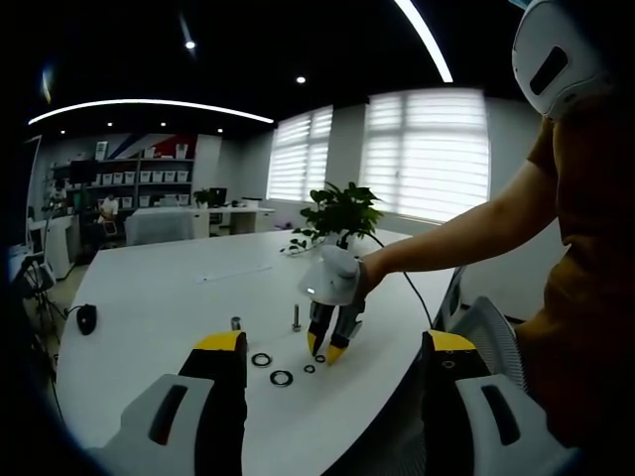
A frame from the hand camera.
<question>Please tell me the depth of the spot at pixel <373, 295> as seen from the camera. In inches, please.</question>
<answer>24.8 inches</answer>
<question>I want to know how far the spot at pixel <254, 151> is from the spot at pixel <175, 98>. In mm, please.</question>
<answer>2336 millimetres</answer>
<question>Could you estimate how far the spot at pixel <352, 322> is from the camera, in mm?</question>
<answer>295 millimetres</answer>
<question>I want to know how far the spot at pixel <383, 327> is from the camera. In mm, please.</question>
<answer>450 millimetres</answer>
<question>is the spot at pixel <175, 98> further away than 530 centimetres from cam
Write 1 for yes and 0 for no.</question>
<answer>0</answer>
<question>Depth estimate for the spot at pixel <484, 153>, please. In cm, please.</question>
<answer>166.2 centimetres</answer>
